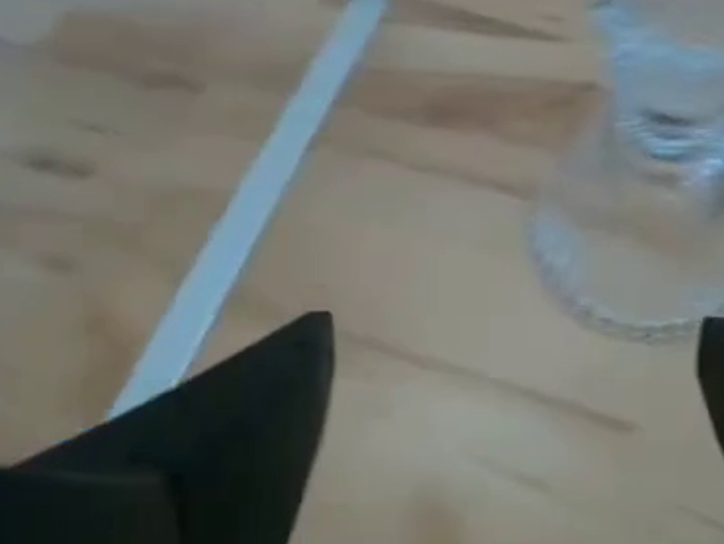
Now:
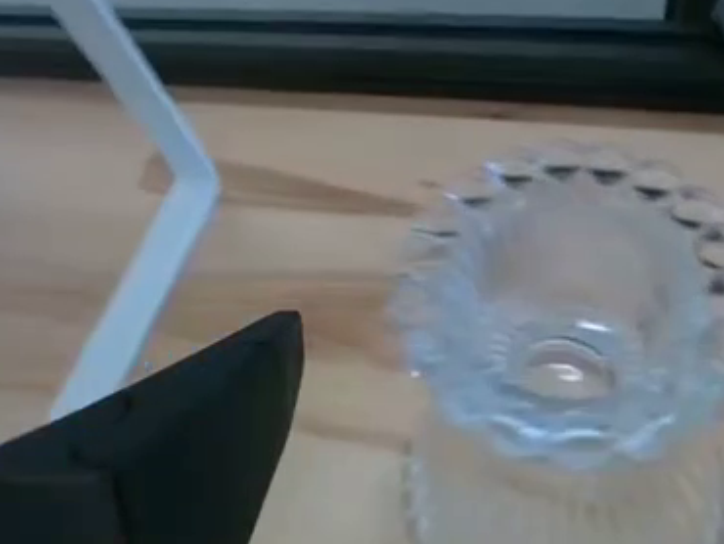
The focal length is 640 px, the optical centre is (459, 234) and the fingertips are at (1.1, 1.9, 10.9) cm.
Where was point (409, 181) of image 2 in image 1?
[539, 14]
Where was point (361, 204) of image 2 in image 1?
[500, 28]
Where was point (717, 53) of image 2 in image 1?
out of view
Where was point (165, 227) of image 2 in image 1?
[343, 31]
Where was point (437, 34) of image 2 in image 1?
out of view
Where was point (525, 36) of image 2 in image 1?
out of view
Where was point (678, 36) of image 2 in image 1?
out of view
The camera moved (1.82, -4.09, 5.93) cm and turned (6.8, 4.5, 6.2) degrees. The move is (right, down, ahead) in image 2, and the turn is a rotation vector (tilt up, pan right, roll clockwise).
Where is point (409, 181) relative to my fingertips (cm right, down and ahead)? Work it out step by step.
Same point in image 1: (539, 14)
Lens distortion: small
With the camera's turn undone = (539, 14) rotated by (-6.8, -4.5, -6.2) degrees = (467, 92)
Parallax in y = 92 − 181 = -89 px
Pixels from centre = 92 − 234 = -142 px
Depth = (focal length × move down − pixels from centre × move ahead) ÷ parallax = (640 × (-4.09) − (-142) × 5.93) ÷ (-89) = (-2617.6 − (-842.06)) ÷ (-89) = -1775.54 ÷ (-89) = 19.9 cm
Right of the camera = (x − centre x) × depth ÷ focal length = (409 − 459) × 19.9 ÷ 640 = -1.6 cm
Down from the camera = (y − centre y) × depth ÷ focal length = (181 − 234) × 19.9 ÷ 640 = -1.6 cm
Offset = (right, down, depth) − fingertips = (-1.6, -1.6, 19.9) − (1.1, 1.9, 10.9) = (-2.7, -3.5, 9.0) cm
Is that point where the fingertips would close? no
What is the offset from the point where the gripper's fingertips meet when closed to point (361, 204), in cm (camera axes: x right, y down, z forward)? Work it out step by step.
Same point in image 1: (500, 28)
Lens distortion: small
With the camera's turn undone = (500, 28) rotated by (-6.8, -4.5, -6.2) degrees = (431, 109)
Parallax in y = 109 − 204 = -95 px
Pixels from centre = 109 − 234 = -125 px
Depth = (focal length × move down − pixels from centre × move ahead) ÷ parallax = (640 × (-4.09) − (-125) × 5.93) ÷ (-95) = (-2617.6 − (-741.25)) ÷ (-95) = -1876.35 ÷ (-95) = 19.8 cm
Right of the camera = (x − centre x) × depth ÷ focal length = (361 − 459) × 19.8 ÷ 640 = -3.0 cm
Down from the camera = (y − centre y) × depth ÷ focal length = (204 − 234) × 19.8 ÷ 640 = -0.9 cm
Offset = (right, down, depth) − fingertips = (-3.0, -0.9, 19.8) − (1.1, 1.9, 10.9) = (-4.1, -2.8, 8.9) cm
Is that point where the fingertips would close? no
